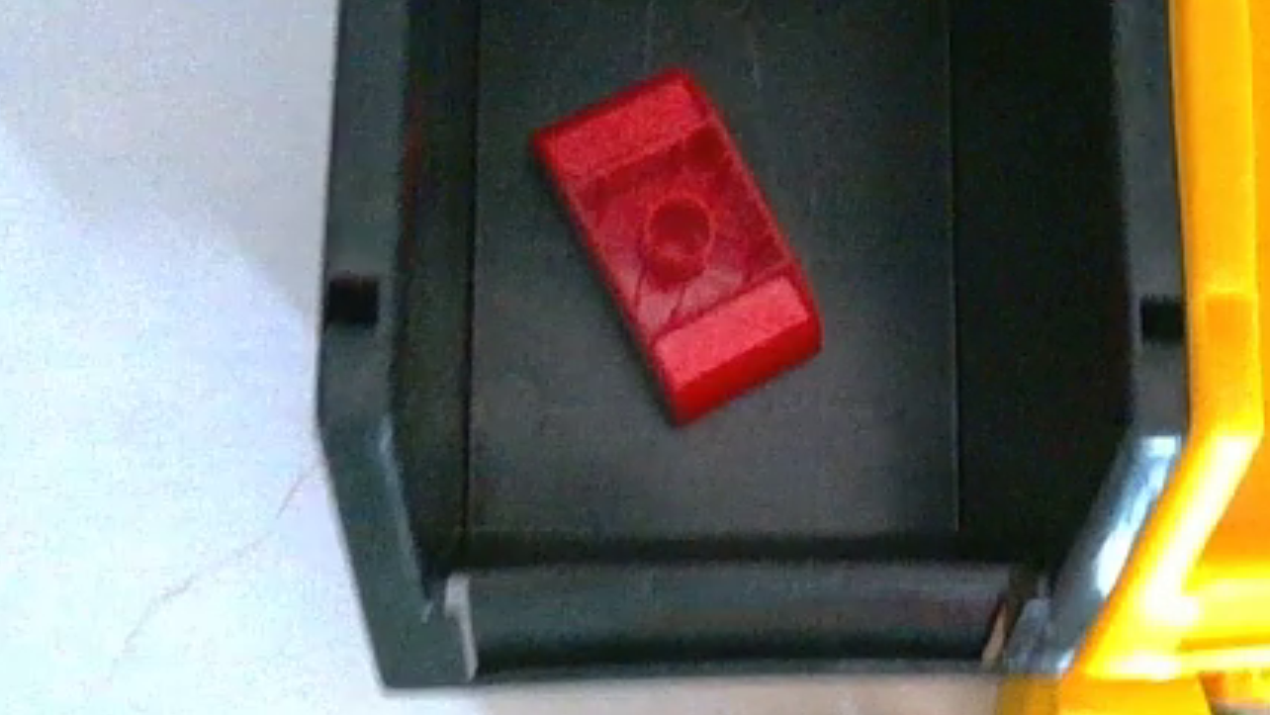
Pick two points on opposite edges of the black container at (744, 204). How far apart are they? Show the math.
Real size ≈ 11.8 cm
Edge pixels: (330, 204), (1176, 204)
Size in the image = 1176 − 330 = 846 px
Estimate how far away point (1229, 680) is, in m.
0.230
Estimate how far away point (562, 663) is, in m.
0.196
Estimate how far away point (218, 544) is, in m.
0.218
